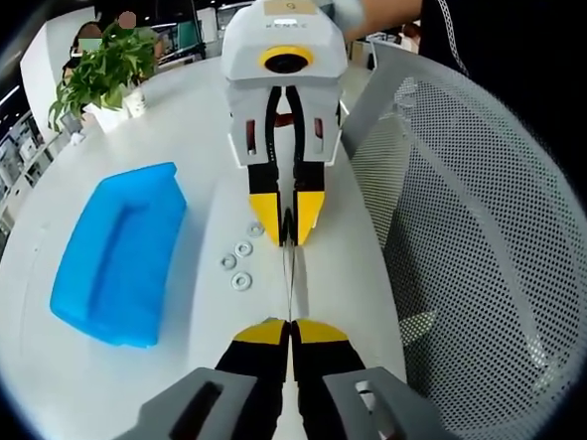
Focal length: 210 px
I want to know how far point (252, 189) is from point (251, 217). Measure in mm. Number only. 53
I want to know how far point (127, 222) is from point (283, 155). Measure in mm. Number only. 212
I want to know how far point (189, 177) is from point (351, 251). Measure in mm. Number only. 208
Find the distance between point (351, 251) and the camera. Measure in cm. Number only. 17.2
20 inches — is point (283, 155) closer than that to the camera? Yes.
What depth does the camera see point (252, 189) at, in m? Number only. 0.148
